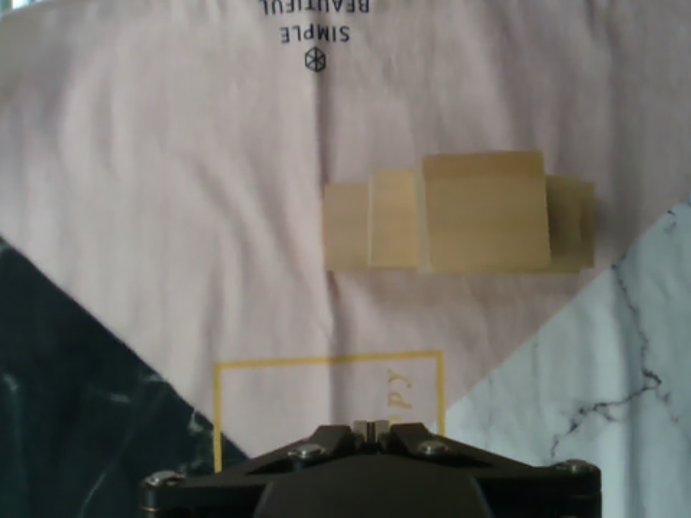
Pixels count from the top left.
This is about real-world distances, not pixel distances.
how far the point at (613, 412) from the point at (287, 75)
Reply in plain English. About 0.355 meters, straight-line.
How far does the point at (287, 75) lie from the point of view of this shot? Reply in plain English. I'd say 0.491 meters.
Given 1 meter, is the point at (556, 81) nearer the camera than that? Yes
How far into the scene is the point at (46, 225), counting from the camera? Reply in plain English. 0.498 meters.
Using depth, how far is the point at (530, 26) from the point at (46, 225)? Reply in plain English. The distance is about 0.392 meters.
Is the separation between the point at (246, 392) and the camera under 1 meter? Yes
